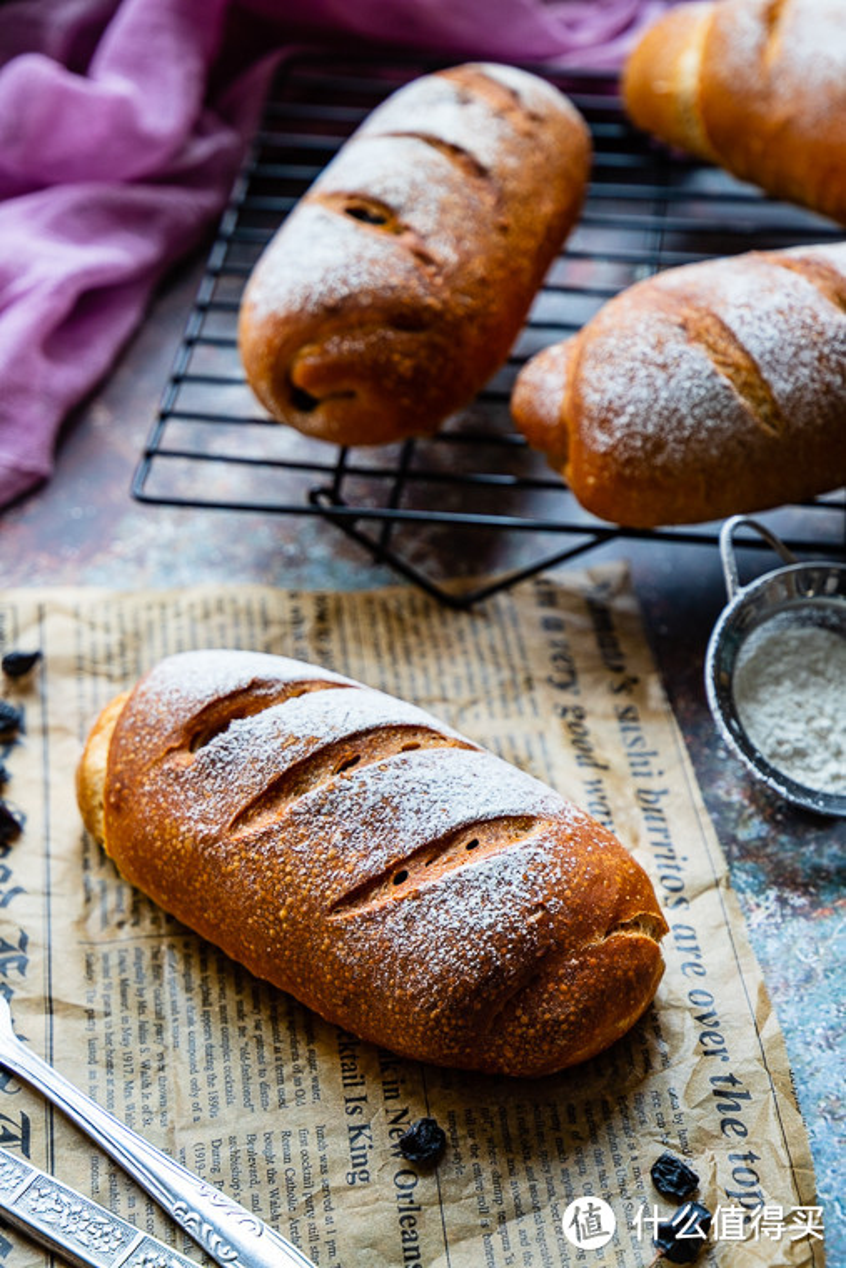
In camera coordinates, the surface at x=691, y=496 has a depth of 58 cm.
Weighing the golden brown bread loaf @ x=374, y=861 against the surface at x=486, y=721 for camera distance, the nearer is the golden brown bread loaf @ x=374, y=861.
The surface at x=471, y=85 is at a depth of 68 cm.
